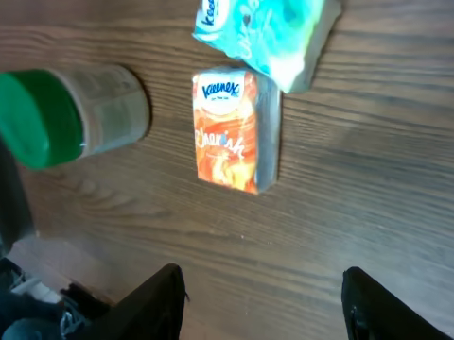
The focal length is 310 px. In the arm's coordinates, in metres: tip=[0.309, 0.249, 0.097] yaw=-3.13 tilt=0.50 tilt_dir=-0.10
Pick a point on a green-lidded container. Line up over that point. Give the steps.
Green-lidded container: at (70, 112)
Going straight down, the gripper lands at: (354, 168)
Error right in the image ≈ -0.172 m
Error up in the image ≈ 0.027 m
Image right, in the arm's axes = (cos(yaw), sin(yaw)) = (cos(-3.13), sin(-3.13)) = (-1.000, -0.012)
Image up, in the arm's axes = (-sin(yaw), cos(yaw)) = (0.012, -1.000)
Move = error right × image right + error up × image up = -0.172 × (-1.000, -0.012) + 0.027 × (0.012, -1.000) = (0.172, -0.025) m
New position = tip + move = (0.309, 0.249) + (0.172, -0.025) = (0.481, 0.224) m
Length of the move = √(0.172² + (-0.025)²) = 0.174 m
Lined up before moving (within 0.02 m)? 0.174 ≥ 0.02, so no
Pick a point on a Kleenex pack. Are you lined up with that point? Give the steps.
Kleenex pack: at (270, 33)
Going straight down, the gripper lands at: (354, 168)
Error right in the image ≈ -0.042 m
Error up in the image ≈ 0.073 m
Image right, in the arm's axes = (cos(yaw), sin(yaw)) = (cos(-3.13), sin(-3.13)) = (-1.000, -0.012)
Image up, in the arm's axes = (-sin(yaw), cos(yaw)) = (0.012, -1.000)
Move = error right × image right + error up × image up = -0.042 × (-1.000, -0.012) + 0.073 × (0.012, -1.000) = (0.043, -0.072) m
New position = tip + move = (0.309, 0.249) + (0.043, -0.072) = (0.352, 0.177) m
Length of the move = √(0.043² + (-0.072)²) = 0.084 m
Lined up (within 0.02 m)? 0.084 ≥ 0.02, so no
